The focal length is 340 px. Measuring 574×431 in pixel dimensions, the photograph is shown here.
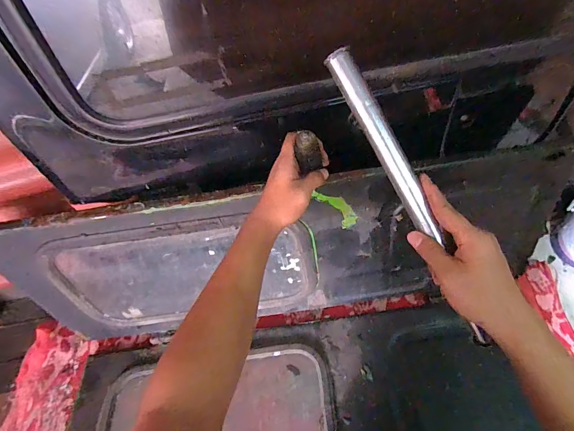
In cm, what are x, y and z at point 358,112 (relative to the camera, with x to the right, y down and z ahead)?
(7.2, -10.1, 33.2)

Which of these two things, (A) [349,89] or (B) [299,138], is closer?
(A) [349,89]

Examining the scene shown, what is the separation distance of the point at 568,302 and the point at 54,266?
1054mm

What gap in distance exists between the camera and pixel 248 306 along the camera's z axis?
15.61 inches

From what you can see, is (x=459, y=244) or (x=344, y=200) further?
(x=344, y=200)

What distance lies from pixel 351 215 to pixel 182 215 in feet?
0.92

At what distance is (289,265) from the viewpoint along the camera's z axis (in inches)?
26.44

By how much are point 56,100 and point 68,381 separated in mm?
659

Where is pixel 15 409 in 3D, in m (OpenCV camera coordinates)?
(-0.560, 0.404, 0.771)

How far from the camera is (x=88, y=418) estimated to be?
0.73 metres

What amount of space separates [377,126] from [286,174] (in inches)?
5.32

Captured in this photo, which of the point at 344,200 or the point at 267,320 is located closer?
the point at 344,200

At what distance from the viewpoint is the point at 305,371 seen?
708 millimetres

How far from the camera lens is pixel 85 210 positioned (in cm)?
56.4

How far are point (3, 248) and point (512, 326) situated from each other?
2.373ft

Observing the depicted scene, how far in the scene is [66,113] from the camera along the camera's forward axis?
1.468ft

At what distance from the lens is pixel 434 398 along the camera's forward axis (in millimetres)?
657

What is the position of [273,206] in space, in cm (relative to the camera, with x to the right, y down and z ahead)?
(-1.4, -1.2, 42.0)

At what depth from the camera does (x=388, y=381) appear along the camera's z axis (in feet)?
2.24

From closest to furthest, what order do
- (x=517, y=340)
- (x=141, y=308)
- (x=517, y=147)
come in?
(x=517, y=340)
(x=517, y=147)
(x=141, y=308)

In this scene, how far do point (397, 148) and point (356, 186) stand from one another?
0.22 m

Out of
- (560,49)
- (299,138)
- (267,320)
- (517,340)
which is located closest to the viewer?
(517,340)

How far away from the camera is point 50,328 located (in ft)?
2.76
